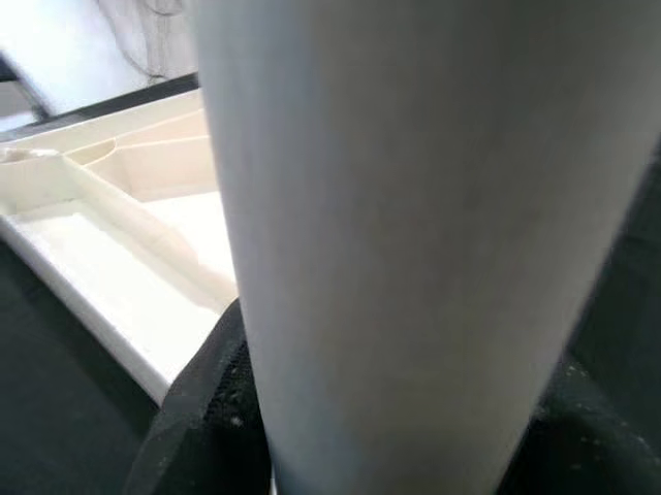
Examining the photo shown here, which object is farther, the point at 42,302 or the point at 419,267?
the point at 42,302

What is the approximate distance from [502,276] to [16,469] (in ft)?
0.62

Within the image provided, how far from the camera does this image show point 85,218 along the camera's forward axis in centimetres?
26.6

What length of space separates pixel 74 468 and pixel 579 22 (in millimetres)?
196

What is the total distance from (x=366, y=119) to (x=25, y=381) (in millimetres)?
209

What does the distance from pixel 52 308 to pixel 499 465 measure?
22.6 cm

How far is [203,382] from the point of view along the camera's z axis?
0.06 m

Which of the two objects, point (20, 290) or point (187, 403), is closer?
point (187, 403)

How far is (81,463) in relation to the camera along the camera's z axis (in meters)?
0.16

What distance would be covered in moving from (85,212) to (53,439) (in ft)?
0.50

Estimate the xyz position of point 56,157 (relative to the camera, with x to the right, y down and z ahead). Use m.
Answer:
(-0.180, -0.056, 0.273)

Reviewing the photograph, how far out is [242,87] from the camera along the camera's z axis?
45mm

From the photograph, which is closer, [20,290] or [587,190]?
[587,190]

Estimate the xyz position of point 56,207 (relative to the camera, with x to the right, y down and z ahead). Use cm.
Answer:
(-18.1, -2.3, 27.5)

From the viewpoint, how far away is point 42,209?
273 millimetres

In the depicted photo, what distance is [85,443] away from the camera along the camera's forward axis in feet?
0.53

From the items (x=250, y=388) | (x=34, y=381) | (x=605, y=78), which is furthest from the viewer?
(x=34, y=381)

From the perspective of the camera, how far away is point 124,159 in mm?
289

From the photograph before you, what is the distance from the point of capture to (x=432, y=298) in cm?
4.9

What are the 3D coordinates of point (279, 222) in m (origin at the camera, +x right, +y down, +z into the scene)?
(-0.006, -0.002, 0.050)

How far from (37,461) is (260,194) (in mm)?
173

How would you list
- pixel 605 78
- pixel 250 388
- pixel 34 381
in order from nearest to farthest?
pixel 605 78, pixel 250 388, pixel 34 381

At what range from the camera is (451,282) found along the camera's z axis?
4.8 centimetres
